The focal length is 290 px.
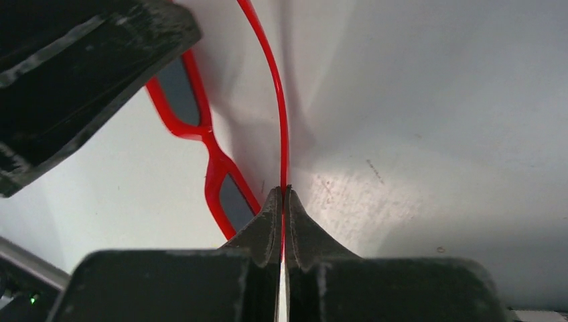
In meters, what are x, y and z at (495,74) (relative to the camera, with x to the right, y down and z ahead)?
(0.082, -0.034, 0.112)

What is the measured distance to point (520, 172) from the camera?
12.4 cm

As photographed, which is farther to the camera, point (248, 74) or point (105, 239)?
point (105, 239)

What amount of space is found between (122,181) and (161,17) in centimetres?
15.7

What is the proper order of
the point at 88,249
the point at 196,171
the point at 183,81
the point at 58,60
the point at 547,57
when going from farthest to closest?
the point at 88,249 > the point at 196,171 > the point at 183,81 > the point at 547,57 > the point at 58,60

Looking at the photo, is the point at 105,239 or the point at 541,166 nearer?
the point at 541,166

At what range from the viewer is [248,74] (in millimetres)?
146

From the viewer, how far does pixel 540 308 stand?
0.151m

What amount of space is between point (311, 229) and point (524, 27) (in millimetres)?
105

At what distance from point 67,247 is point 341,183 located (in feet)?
1.017

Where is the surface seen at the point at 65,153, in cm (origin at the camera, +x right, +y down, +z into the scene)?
(-6.5, -0.2, 8.4)

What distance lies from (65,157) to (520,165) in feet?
0.559

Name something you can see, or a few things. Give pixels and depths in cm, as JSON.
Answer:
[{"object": "dark lenses", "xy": [236, 203], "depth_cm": 16.5}]

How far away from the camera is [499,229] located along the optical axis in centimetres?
13.9

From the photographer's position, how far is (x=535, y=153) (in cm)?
11.9

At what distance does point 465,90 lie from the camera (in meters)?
0.117

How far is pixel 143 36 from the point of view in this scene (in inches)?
3.96

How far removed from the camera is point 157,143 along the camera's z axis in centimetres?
18.9
